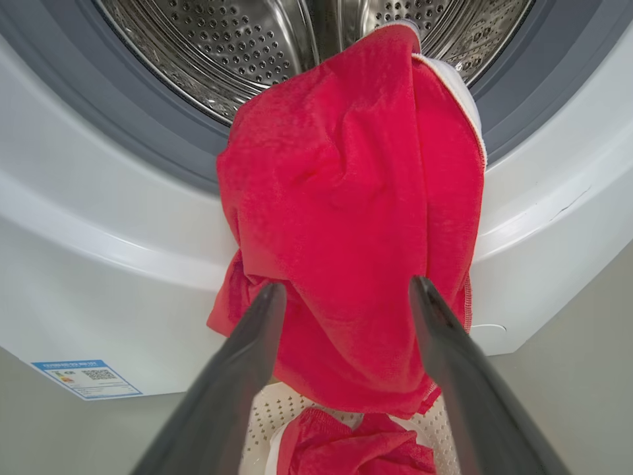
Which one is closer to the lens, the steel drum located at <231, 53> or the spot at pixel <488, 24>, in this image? the spot at pixel <488, 24>
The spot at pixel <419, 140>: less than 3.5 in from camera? no
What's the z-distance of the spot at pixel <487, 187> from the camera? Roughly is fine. about 23 cm
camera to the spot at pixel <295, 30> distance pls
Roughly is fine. about 44 cm
